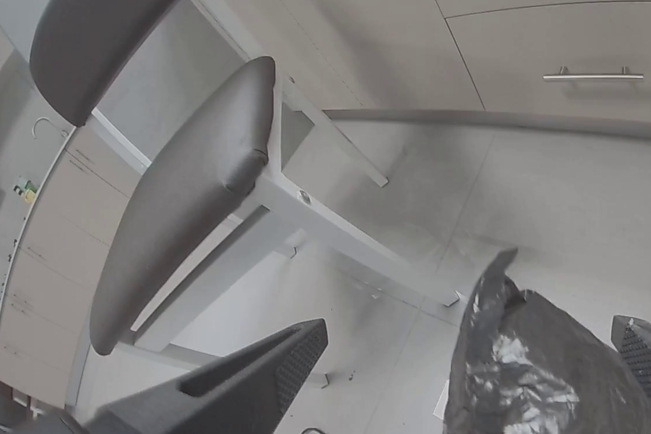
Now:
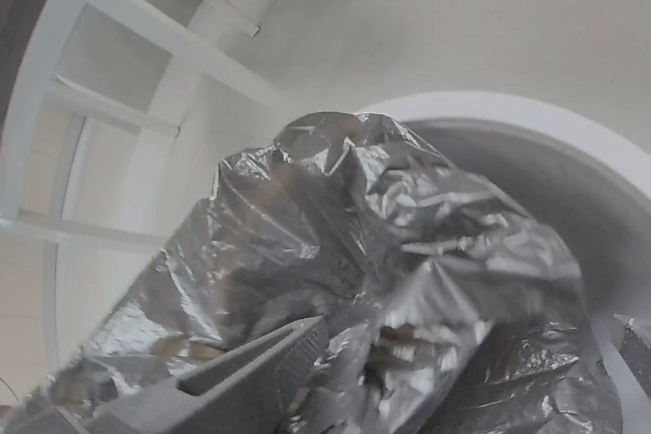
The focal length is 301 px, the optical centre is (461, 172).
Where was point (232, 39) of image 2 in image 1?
[356, 181]
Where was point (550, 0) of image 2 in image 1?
out of view
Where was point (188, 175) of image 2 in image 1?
[308, 304]
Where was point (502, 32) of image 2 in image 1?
[627, 247]
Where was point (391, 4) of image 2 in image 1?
[526, 198]
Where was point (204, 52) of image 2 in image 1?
[397, 265]
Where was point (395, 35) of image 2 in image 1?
[532, 233]
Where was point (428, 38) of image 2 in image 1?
[563, 243]
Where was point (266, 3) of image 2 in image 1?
[394, 155]
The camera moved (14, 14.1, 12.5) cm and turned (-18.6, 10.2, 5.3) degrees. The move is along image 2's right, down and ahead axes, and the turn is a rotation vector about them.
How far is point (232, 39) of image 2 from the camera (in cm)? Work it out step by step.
In image 1: (356, 181)
Lens distortion: too large to triangulate
Estimated depth ≈ 61.7 cm
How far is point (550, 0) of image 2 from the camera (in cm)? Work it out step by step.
In image 1: out of view, so can't triangulate
Estimated depth ≈ 39.8 cm
